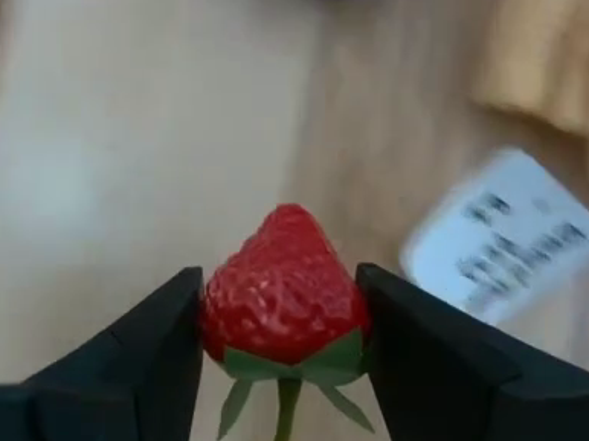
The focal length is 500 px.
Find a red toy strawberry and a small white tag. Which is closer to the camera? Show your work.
Red toy strawberry: at (283, 309), depth ≈ 8.2 cm
Small white tag: at (510, 235), depth ≈ 13.9 cm
Depths: 8.2 < 13.9
Answer: red toy strawberry
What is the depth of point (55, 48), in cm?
14.1
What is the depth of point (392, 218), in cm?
14.2
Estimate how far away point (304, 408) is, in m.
0.139
